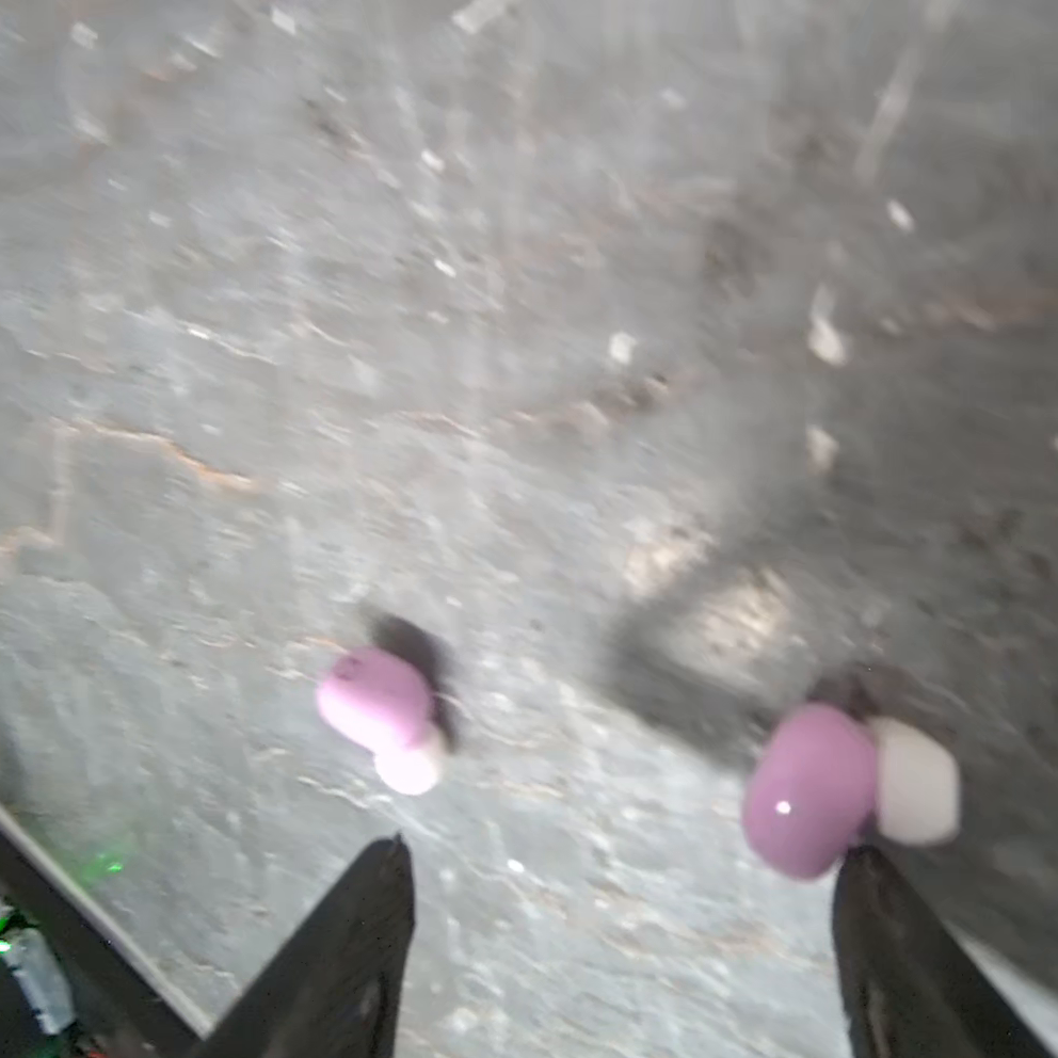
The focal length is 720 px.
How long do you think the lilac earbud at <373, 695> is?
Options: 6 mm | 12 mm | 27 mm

27 mm

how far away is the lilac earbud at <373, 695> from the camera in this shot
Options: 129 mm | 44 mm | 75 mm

129 mm

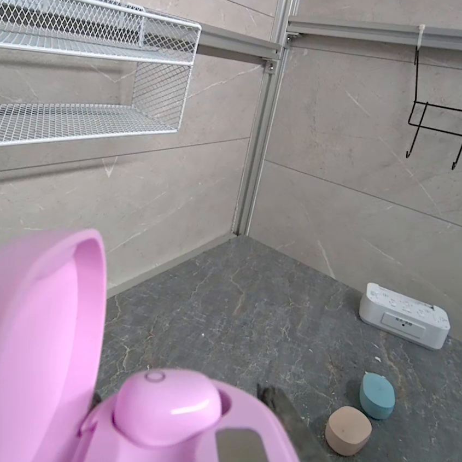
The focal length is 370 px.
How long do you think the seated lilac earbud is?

21 mm

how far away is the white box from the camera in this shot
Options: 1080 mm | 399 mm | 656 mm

656 mm

